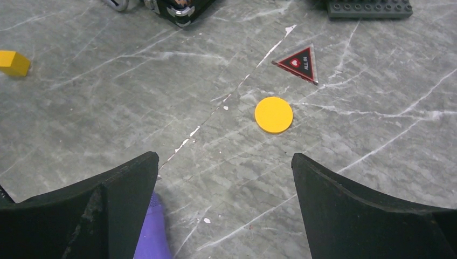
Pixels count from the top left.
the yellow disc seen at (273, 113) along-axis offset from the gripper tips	132 mm
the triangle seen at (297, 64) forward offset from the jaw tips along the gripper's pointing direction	204 mm
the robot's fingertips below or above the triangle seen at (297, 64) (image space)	below
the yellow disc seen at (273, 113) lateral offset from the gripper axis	right by 59 mm
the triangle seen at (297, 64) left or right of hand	right
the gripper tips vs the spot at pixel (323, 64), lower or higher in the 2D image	lower
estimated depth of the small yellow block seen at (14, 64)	313 mm
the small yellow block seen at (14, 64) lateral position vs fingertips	left by 289 mm
